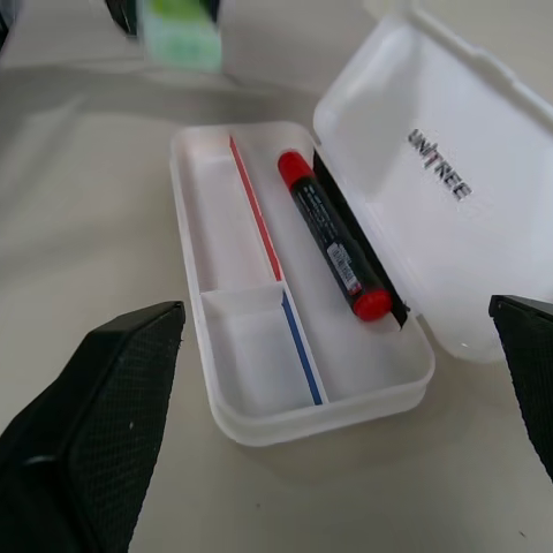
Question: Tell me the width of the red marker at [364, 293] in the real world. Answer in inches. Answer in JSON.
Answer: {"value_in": 0.6}

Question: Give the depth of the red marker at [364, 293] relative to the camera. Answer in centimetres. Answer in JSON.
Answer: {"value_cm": 18.6}

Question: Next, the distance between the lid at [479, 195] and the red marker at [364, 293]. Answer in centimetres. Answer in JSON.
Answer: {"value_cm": 6.0}

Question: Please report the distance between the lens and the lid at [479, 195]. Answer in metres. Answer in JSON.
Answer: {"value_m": 0.179}

